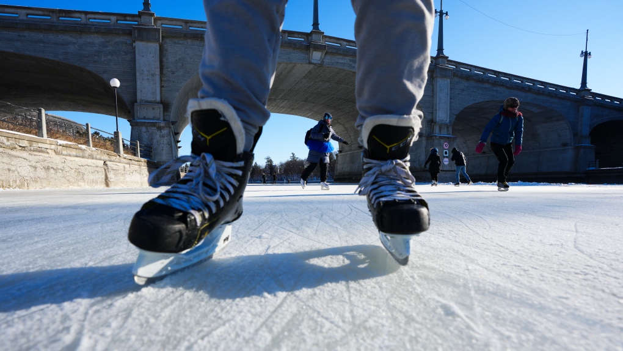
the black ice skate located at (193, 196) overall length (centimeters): 28.9
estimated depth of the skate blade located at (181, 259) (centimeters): 46.0
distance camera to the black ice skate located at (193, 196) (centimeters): 47.5
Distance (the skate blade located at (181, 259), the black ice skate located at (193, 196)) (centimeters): 9.1
